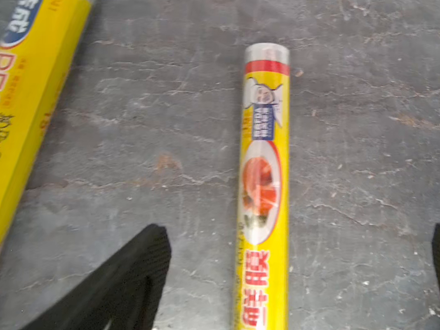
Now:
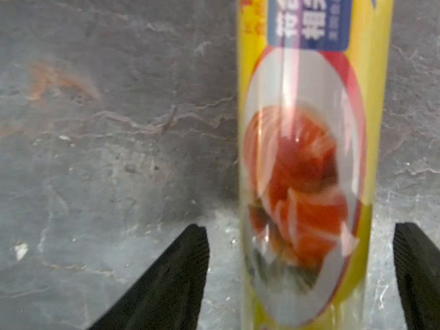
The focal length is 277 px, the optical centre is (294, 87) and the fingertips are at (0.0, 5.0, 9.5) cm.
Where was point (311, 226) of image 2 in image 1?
[264, 198]
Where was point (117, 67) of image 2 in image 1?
[191, 156]
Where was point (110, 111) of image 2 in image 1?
[184, 174]
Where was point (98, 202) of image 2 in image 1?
[172, 218]
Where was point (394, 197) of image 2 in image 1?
[307, 220]
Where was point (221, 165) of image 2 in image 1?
[227, 200]
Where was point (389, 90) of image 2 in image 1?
[299, 165]
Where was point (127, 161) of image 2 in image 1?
[187, 197]
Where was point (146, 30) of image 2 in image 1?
[203, 142]
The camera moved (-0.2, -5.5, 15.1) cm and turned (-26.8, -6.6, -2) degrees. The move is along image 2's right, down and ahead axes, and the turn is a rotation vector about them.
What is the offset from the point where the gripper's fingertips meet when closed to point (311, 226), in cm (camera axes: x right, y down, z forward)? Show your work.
In image 1: (264, 198)
Lens distortion: small
Corrected for the turn = (264, 198) rotated by (26.8, 6.6, 2) degrees = (296, 62)
Disparity in y = 62 - 226 = -164 px
Pixels from centre = 62 - 87 = -25 px
Depth = (focal length * move down - pixels from centre * move ahead) / disparity = (277 * (-5.5) - (-25) * 15.1) / (-164) = (-1523.5 - (-377.5)) / (-164) = -1146 / (-164) = 7.0 cm
Right of the camera: about 0.4 cm
Down from the camera: about 3.3 cm
From the fingertips = (right, down, depth) - fingertips = (0.4, 3.3, 7.0) - (0.0, 5.0, 9.5) = (0.4, -1.7, -2.5) cm
Between the fingers? no
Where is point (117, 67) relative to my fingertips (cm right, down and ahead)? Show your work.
In image 1: (191, 156)
Lens distortion: small
Corrected for the turn = (191, 156) rotated by (26.8, 6.6, 2) degrees = (227, 21)
Disparity in x = 227 - 117 = 110 px
Pixels from centre = 227 - 294 = -67 px
Depth = (focal length * move right - pixels from centre * move ahead) / disparity = (277 * (-0.2) - (-67) * 15.1) / 110 = (-55.4 - (-1011.7)) / 110 = 956.3 / 110 = 8.7 cm
Right of the camera = (x - centre x) * depth / focal length = (117 - 294) * 8.7 / 277 = -5.6 cm
Down from the camera = (y - centre y) * depth / focal length = (67 - 87) * 8.7 / 277 = -0.6 cm
From the fingertips = (right, down, depth) - fingertips = (-5.6, -0.6, 8.7) - (0.0, 5.0, 9.5) = (-5.6, -5.6, -0.8) cm
Between the fingers? no
